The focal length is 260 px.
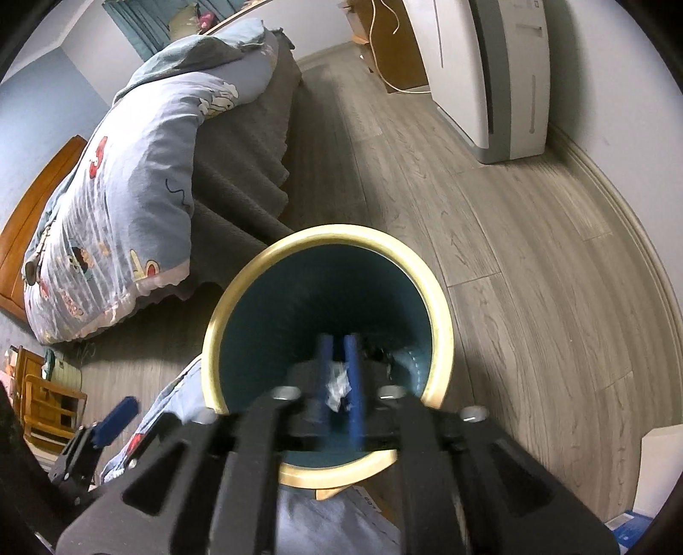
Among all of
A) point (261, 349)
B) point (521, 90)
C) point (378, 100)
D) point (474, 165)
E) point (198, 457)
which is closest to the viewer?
point (198, 457)

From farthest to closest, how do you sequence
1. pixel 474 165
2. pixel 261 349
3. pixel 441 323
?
pixel 474 165, pixel 261 349, pixel 441 323

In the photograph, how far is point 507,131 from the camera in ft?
1.556

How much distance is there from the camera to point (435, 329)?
19.1 cm

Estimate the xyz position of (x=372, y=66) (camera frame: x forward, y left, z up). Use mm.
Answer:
(952, -164, 1028)

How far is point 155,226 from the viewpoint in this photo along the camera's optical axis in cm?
22.4

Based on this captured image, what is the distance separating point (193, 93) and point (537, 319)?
0.645m

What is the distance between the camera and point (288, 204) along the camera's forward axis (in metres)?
0.767

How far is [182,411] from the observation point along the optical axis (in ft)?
0.875

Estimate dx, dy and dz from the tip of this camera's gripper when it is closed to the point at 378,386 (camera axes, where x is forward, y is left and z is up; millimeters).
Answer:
(-40, -14, -2)

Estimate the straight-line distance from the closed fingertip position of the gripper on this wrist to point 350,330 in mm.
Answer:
287

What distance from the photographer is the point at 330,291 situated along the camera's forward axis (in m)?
0.346

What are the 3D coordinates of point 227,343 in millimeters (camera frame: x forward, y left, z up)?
(284, 130, -75)

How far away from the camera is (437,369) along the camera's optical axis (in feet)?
0.572

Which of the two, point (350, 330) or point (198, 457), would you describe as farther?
point (350, 330)

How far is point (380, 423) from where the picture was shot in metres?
0.073

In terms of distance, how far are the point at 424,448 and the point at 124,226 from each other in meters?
0.329

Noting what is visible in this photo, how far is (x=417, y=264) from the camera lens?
0.722 feet

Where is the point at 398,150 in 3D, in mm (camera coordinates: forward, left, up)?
(714, -185, 392)

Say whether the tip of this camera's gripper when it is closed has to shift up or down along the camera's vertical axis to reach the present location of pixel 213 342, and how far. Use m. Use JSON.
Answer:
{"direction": "down", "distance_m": 0.035}

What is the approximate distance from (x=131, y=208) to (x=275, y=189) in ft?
1.093

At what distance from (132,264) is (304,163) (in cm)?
74.1

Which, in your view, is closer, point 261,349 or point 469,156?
point 261,349

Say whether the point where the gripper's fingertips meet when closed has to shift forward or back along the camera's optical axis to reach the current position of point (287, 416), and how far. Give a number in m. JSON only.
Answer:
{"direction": "back", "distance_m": 0.053}

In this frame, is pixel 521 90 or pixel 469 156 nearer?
pixel 521 90

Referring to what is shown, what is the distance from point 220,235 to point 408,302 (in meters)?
0.292

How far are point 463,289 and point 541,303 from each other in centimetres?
16.4
